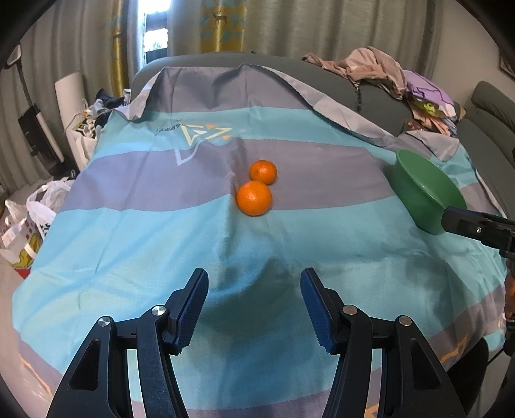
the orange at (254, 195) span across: 4.5 cm
